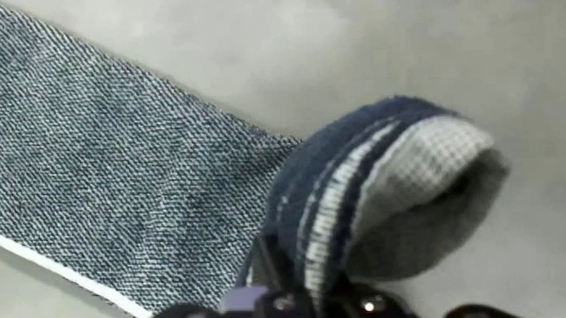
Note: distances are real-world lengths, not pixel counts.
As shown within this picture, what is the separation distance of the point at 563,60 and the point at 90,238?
306 mm

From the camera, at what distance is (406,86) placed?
404mm

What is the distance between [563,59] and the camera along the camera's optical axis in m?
0.399

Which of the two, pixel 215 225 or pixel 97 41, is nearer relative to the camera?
pixel 215 225

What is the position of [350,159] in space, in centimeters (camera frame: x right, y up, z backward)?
(1.5, 0.0, -15.0)

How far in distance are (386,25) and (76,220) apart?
234 mm

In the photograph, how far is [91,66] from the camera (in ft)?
1.361

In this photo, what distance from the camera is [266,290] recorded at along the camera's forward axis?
14.3 centimetres

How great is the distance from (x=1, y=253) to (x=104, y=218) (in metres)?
0.085

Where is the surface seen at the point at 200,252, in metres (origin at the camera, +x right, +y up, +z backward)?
(-0.052, -0.059, -0.388)

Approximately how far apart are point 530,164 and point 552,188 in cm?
1.8

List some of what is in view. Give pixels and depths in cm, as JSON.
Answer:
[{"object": "towel", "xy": [82, 155], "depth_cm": 40.6}]

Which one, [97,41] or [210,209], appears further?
[97,41]

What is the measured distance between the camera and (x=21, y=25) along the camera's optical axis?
42.3 centimetres

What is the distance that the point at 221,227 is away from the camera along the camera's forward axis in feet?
1.281

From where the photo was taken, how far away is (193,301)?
383 millimetres

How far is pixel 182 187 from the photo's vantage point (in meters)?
0.394
